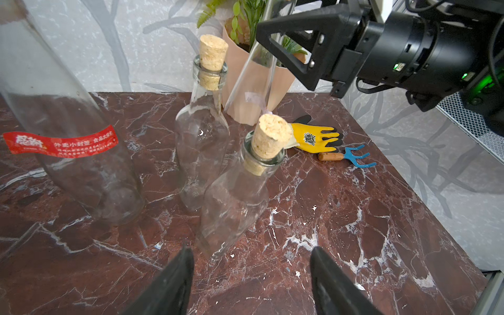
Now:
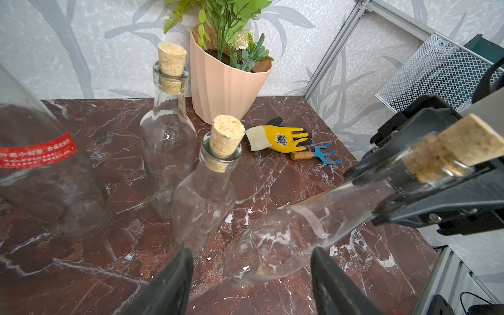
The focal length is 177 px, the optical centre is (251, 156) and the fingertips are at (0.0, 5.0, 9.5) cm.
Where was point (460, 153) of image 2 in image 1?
out of view
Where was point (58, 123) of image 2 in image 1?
[102, 115]
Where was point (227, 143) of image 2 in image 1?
[273, 145]
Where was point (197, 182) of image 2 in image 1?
[232, 182]
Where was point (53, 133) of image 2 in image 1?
[97, 124]
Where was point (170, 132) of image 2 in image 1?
[204, 128]
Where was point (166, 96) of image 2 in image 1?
[204, 92]
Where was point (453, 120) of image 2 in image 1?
out of view
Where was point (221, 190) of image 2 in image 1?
[256, 193]
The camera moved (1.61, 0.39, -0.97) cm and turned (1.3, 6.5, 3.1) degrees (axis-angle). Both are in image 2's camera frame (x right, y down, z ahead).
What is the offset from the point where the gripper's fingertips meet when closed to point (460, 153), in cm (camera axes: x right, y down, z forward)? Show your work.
In image 1: out of view, so can't triangulate
Estimated depth: about 8.7 cm
Right of the camera = (x - centre x) * depth / focal length = (460 - 251) * 8.7 / 177 = 10.3 cm
Down from the camera = (y - centre y) * depth / focal length = (153 - 156) * 8.7 / 177 = -0.1 cm
Offset = (right, down, depth) - fingertips = (10.3, -0.1, 8.7) - (0.0, 5.0, 9.5) = (10.3, -5.1, -0.8) cm
Would closing now pinch that exact spot? no
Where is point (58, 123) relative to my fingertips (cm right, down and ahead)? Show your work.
In image 1: (102, 115)
Lens distortion: small
Without the rotation = (102, 115) rotated by (-1.3, -6.5, -3.1) degrees = (63, 124)
Shift in x = 63 - 58 = 5 px, too small to triangulate
Estimated depth: about 16.6 cm
Right of the camera: about -18.1 cm
Down from the camera: about -2.9 cm
Offset = (right, down, depth) - fingertips = (-18.1, -2.9, 16.6) - (0.0, 5.0, 9.5) = (-18.1, -7.9, 7.1) cm
Would closing now pinch that exact spot? no
